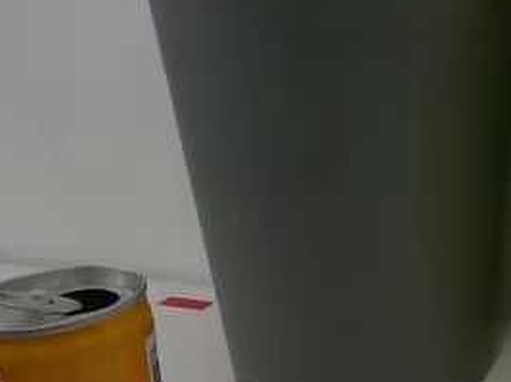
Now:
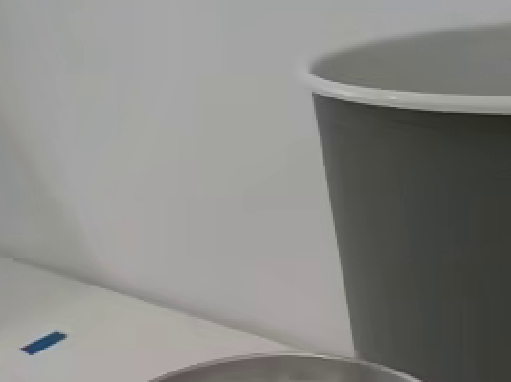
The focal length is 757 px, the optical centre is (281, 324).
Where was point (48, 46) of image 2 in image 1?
out of view
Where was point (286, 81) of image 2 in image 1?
[139, 49]
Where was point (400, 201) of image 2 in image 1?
[205, 39]
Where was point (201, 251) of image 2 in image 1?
[75, 211]
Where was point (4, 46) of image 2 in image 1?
out of view
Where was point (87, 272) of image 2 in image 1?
out of view
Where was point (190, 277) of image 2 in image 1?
[66, 238]
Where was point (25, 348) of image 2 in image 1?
out of view
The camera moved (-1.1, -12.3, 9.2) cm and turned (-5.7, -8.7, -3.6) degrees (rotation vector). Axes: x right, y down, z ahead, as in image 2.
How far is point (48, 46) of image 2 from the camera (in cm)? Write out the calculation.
Same point in image 1: out of view, so can't triangulate
Depth ≈ 62.2 cm
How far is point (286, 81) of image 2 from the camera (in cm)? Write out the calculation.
Same point in image 1: (139, 49)
Lens distortion: small
Corrected for the turn = (139, 49) rotated by (5.7, 8.7, 3.6) degrees = (272, -40)
Disparity in y = -40 - 81 = -121 px
Pixels from centre = -40 - 324 = -364 px
Depth = (focal length × move down - pixels from centre × move ahead) / disparity = (757 × (-12.3) - (-364) × 9.2) / (-121) = (-9311.1 - (-3348.8)) / (-121) = -5962.3 / (-121) = 49.3 cm
